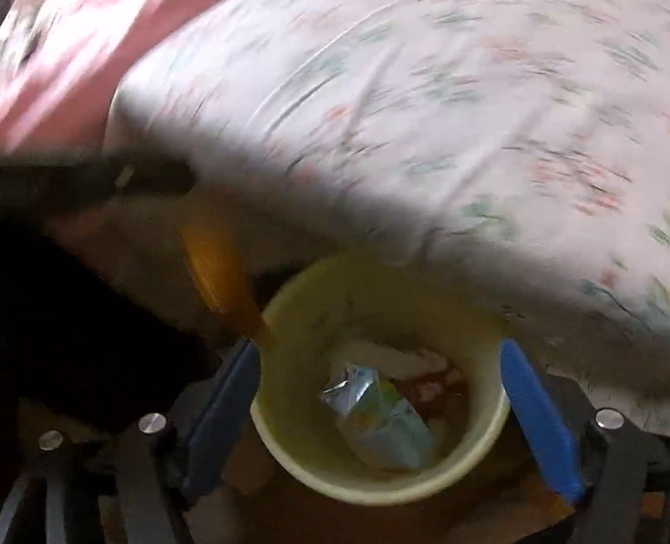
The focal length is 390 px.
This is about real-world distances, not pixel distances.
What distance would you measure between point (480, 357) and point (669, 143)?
30.9 centimetres

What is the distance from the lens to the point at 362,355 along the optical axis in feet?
1.55

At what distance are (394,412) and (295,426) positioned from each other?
0.12 metres

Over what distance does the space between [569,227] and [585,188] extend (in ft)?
0.07

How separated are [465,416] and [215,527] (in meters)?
0.38

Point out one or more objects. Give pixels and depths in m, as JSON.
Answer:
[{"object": "pale blue-green packet", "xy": [380, 415], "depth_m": 0.402}]

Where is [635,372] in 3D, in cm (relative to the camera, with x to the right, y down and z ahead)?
(13.3, 4.9, 13.1)

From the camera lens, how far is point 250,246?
0.41 metres

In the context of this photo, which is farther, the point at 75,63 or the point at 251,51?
the point at 75,63

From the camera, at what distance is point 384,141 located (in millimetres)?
154

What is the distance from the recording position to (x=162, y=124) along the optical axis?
23.1 centimetres

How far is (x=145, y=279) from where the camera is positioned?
1.377ft

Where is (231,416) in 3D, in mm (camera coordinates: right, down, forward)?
(-27, 37, 93)

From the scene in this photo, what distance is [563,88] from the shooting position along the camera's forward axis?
0.15 meters

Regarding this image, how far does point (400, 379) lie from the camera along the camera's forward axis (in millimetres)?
448

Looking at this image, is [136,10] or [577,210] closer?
[577,210]

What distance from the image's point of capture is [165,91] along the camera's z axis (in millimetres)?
224

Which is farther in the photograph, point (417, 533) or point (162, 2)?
point (417, 533)
